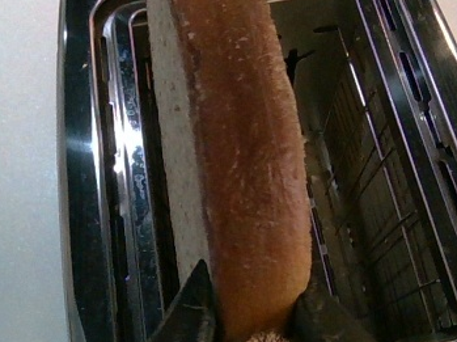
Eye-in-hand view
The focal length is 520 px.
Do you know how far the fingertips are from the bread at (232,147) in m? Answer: 0.031 m.
